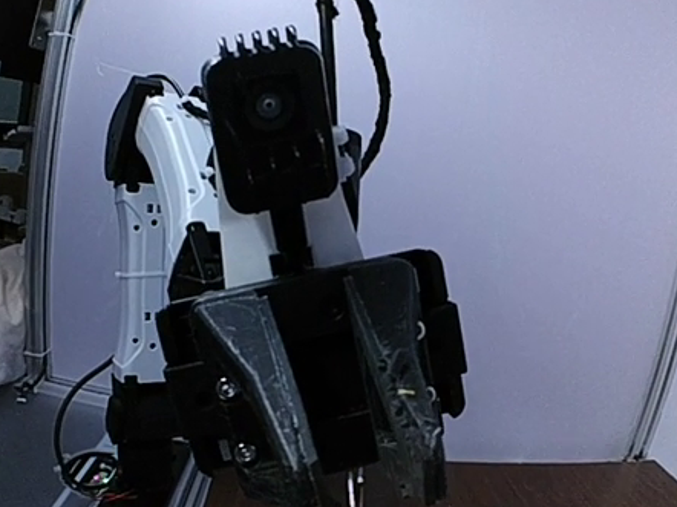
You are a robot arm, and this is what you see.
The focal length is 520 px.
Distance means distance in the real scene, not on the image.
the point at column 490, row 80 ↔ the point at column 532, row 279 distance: 29 cm
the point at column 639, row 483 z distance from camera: 65 cm
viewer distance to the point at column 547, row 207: 71 cm
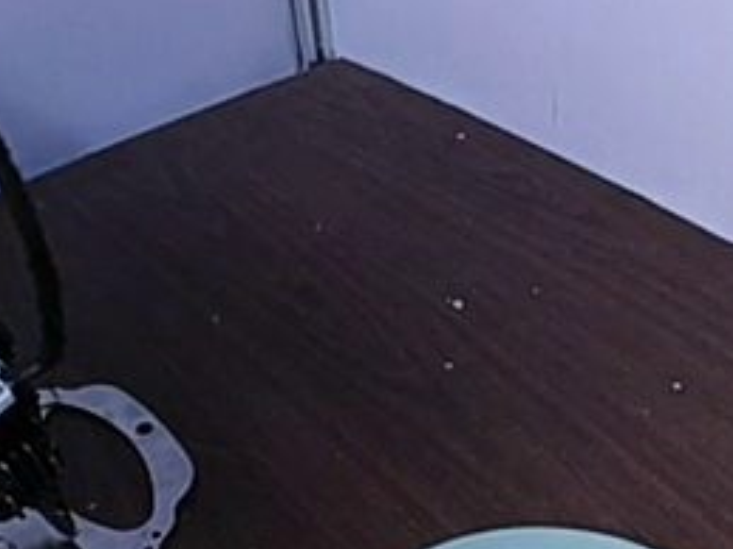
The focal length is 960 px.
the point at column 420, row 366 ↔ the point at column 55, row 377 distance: 21 cm
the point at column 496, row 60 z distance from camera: 72 cm
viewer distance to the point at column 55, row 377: 53 cm
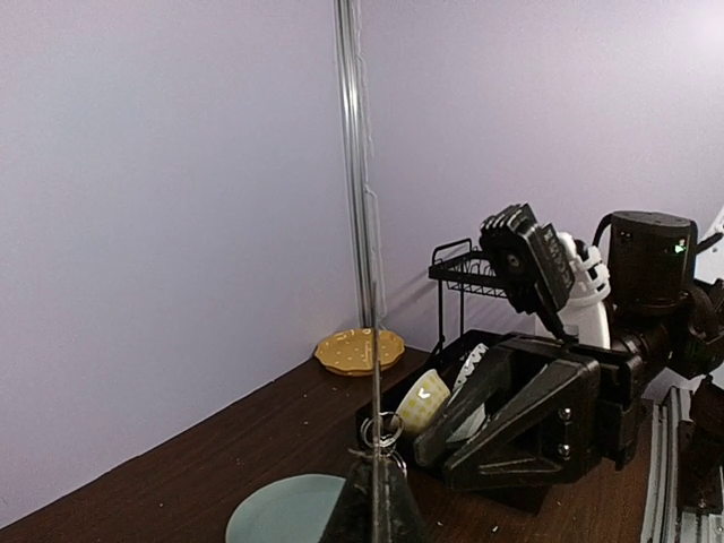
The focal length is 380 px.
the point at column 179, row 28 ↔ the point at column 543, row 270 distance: 67 cm
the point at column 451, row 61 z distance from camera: 67 cm
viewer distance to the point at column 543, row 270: 16 cm
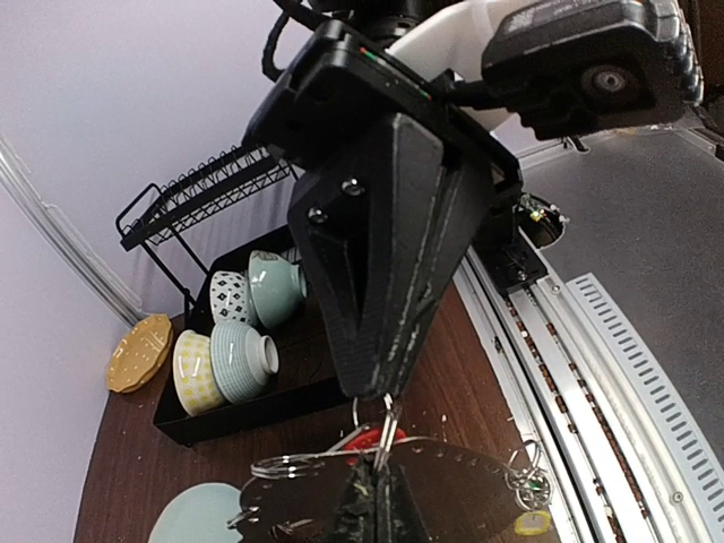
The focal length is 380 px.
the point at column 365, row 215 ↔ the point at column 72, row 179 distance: 76 cm
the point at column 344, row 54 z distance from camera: 9 cm
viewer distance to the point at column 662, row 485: 23 cm
